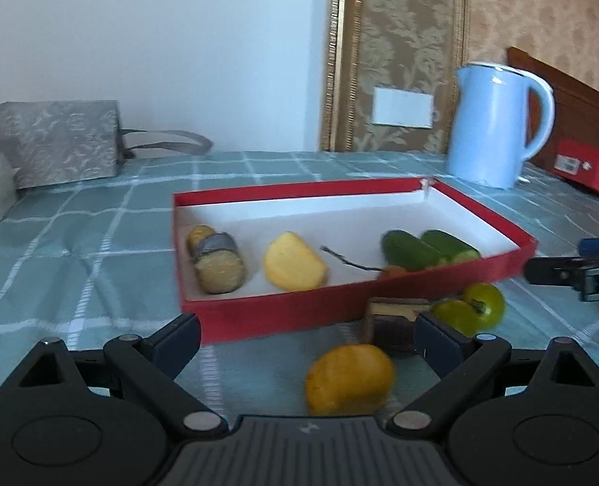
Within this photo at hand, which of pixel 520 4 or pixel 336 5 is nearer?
pixel 336 5

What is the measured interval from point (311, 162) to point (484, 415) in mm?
602

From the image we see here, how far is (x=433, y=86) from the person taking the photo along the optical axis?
816mm

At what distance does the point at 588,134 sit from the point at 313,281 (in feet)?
4.855

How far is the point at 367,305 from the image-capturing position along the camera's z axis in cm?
21.0

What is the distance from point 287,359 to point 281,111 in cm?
72.7

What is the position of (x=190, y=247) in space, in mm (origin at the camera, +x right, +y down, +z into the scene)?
(-86, 4, 275)

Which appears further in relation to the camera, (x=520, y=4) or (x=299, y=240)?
(x=520, y=4)

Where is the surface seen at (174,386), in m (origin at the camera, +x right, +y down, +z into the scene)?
(-0.028, 0.033, 0.073)

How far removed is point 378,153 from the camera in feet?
2.470

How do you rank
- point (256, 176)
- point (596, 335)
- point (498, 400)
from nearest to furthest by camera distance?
point (498, 400), point (596, 335), point (256, 176)

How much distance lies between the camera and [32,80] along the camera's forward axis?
0.588m

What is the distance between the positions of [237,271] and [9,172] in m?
0.390

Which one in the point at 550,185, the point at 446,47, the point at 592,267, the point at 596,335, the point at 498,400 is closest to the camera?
the point at 498,400

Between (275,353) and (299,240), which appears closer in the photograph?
(275,353)

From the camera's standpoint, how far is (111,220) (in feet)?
1.170

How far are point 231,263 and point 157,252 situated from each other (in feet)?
0.329

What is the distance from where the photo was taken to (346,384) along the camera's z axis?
0.521 feet

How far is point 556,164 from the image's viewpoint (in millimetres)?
735

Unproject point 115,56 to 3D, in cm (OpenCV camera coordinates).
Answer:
(-41.2, -41.1, 64.0)

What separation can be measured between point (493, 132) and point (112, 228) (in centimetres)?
62.7

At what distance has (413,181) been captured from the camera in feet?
1.440

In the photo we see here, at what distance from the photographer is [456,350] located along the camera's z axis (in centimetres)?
10.0
